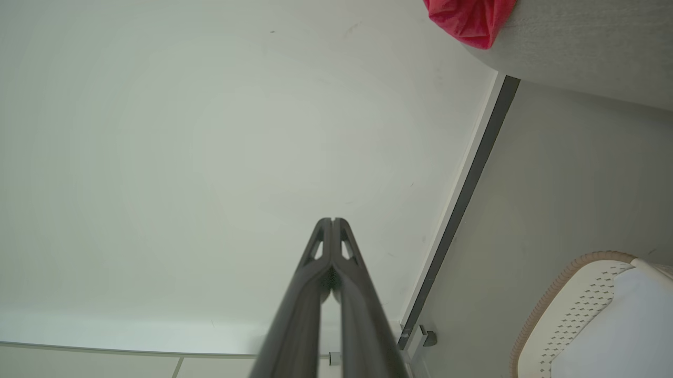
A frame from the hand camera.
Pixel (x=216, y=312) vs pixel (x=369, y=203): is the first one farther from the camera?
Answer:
yes
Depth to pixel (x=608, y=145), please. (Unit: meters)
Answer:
0.420 metres
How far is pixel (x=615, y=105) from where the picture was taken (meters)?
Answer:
0.408 metres
